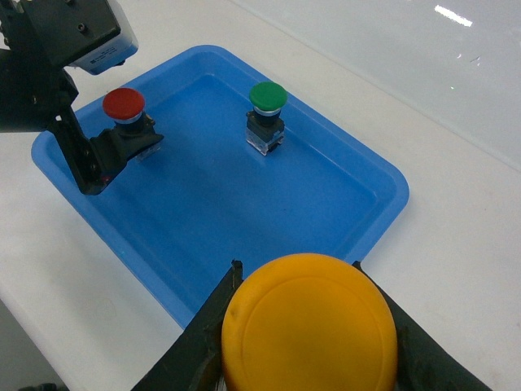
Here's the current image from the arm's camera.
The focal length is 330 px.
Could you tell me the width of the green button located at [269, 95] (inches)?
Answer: 1.5
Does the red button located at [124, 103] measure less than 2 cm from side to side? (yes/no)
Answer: No
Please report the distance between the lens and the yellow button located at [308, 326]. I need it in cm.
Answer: 6.9
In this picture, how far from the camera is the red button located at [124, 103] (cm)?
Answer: 30.2
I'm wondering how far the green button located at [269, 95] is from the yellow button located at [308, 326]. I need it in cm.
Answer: 28.5
